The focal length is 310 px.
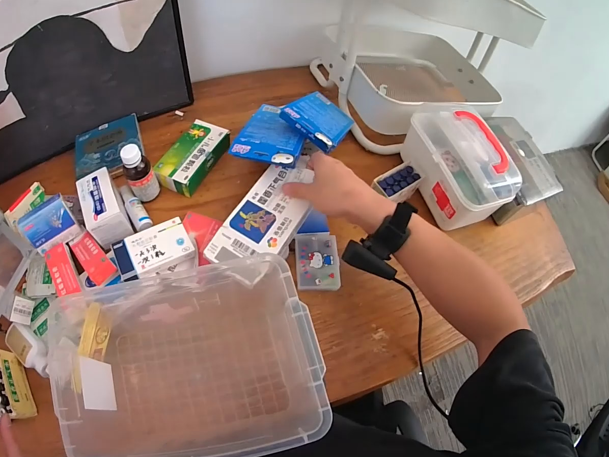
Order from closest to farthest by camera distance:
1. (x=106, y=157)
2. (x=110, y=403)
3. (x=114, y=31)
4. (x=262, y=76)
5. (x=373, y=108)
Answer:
1. (x=110, y=403)
2. (x=114, y=31)
3. (x=106, y=157)
4. (x=373, y=108)
5. (x=262, y=76)

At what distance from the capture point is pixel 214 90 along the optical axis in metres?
0.656

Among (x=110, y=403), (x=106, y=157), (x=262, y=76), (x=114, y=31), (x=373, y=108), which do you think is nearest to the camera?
(x=110, y=403)

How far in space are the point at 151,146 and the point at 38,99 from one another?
0.880 ft

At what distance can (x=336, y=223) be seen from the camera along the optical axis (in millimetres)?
524

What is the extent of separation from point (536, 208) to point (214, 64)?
0.908m

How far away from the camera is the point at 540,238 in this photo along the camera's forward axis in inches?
24.18

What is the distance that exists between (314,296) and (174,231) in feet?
0.753

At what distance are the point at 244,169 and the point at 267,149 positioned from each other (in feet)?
0.409

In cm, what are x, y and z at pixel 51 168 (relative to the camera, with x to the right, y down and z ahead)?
(-54.3, -13.7, 50.8)

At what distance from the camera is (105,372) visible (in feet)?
1.004

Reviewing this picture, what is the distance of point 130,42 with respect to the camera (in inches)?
17.20

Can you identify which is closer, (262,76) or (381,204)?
(381,204)

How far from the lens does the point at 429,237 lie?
1.131 ft

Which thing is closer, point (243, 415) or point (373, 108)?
point (243, 415)

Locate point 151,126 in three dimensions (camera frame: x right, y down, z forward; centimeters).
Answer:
(-32.1, -22.1, 58.5)

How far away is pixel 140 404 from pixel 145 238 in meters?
0.245

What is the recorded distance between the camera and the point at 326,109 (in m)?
0.569

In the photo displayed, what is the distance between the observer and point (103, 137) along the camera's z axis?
0.512m

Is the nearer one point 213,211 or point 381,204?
point 381,204

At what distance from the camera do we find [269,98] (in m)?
0.670

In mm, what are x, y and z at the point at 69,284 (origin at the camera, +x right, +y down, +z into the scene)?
(-337, 82, 355)

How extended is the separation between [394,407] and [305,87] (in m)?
0.763
